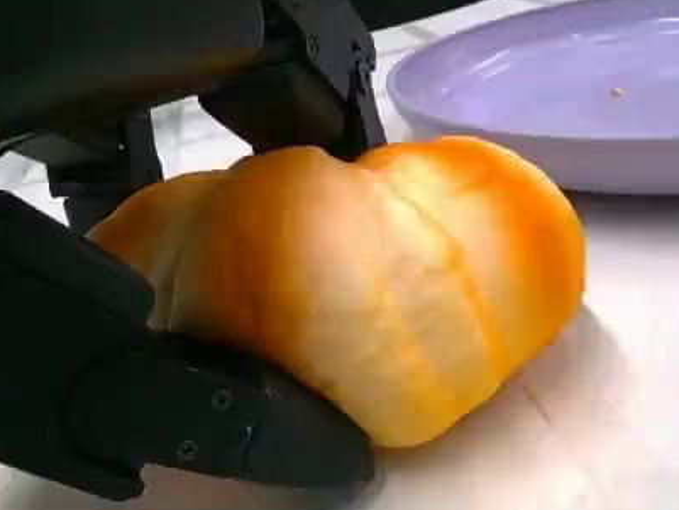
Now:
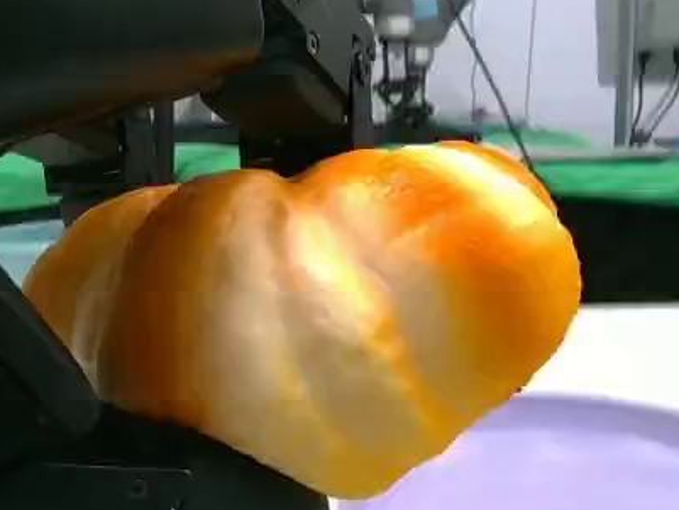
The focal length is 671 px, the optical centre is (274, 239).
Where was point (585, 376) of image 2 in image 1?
hidden
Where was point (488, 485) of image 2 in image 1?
[531, 84]
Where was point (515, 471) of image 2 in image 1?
[555, 70]
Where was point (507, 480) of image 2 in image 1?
[548, 76]
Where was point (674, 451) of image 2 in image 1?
out of view
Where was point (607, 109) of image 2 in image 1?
out of view
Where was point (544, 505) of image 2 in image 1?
[588, 84]
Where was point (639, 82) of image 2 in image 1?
out of view
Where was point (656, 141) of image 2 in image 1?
out of view
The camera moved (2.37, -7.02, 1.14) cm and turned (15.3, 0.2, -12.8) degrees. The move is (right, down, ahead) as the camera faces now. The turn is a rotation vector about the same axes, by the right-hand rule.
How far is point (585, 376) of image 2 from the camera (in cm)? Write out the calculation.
Same point in image 1: hidden, so can't triangulate
Depth: about 43.5 cm
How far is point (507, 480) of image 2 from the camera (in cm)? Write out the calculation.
Same point in image 1: (548, 76)
Lens distortion: small
With the camera's turn undone = (548, 76) rotated by (-15.3, -0.2, 12.8) degrees = (550, 320)
Shift in y = 320 - 480 = -160 px
Pixels from centre = 320 - 239 = 81 px
Depth = (focal length * move down - pixels from centre * move ahead) / shift = (671 * (-7.02) - 81 * 1.14) / (-160) = (-4710.42 - 92.34) / (-160) = -4802.76 / (-160) = 30.0 cm
